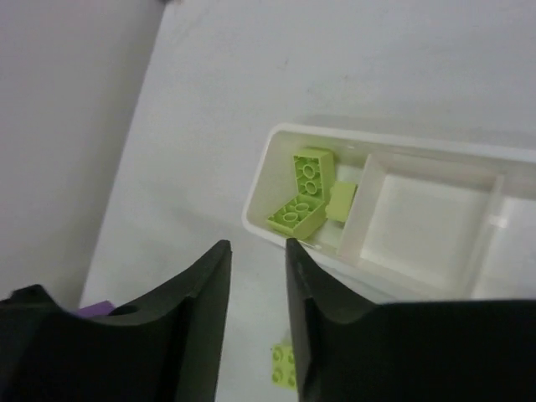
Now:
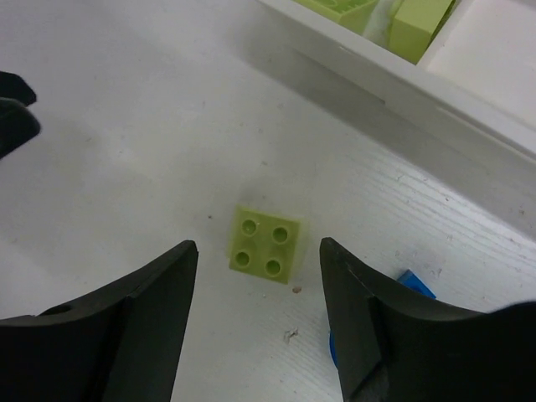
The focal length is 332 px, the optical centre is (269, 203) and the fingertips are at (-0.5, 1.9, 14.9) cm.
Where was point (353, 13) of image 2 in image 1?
[302, 223]
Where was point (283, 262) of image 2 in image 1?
[297, 377]
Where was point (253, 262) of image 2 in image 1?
[281, 379]
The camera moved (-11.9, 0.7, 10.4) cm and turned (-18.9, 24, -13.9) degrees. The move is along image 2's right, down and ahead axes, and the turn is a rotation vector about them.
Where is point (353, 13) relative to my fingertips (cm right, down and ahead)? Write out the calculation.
In image 1: (302, 223)
Lens distortion: small
With the camera's turn undone = (302, 223) rotated by (18.9, -24, 13.9) degrees = (166, 99)
Shift in x = 166 - 353 = -187 px
Pixels from centre = 166 - 269 = -103 px
Depth = (focal length * move right - pixels from centre * move ahead) / shift = (332 * (-11.9) - (-103) * 10.4) / (-187) = (-3950.8 - (-1071.2)) / (-187) = -2879.6 / (-187) = 15.4 cm
Right of the camera = (x - centre x) * depth / focal length = (353 - 269) * 15.4 / 332 = 3.9 cm
Down from the camera = (y - centre y) * depth / focal length = (13 - 203) * 15.4 / 332 = -8.8 cm
From the fingertips = (right, down, depth) - fingertips = (3.9, -8.8, 15.4) - (-0.5, 1.9, 14.9) = (4.4, -10.7, 0.5) cm
Between the fingers? no
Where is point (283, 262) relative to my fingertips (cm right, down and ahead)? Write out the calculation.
In image 1: (297, 377)
Lens distortion: small
With the camera's turn undone = (297, 377) rotated by (18.9, -24, 13.9) degrees = (129, 246)
Shift in x = 129 - 283 = -154 px
Pixels from centre = 129 - 269 = -140 px
Depth = (focal length * move right - pixels from centre * move ahead) / shift = (332 * (-11.9) - (-140) * 10.4) / (-154) = (-3950.8 - (-1456)) / (-154) = -2494.8 / (-154) = 16.2 cm
Right of the camera = (x - centre x) * depth / focal length = (283 - 269) * 16.2 / 332 = 0.7 cm
Down from the camera = (y - centre y) * depth / focal length = (262 - 203) * 16.2 / 332 = 2.9 cm
From the fingertips = (right, down, depth) - fingertips = (0.7, 2.9, 16.2) - (-0.5, 1.9, 14.9) = (1.2, 1.0, 1.3) cm
Between the fingers? maybe
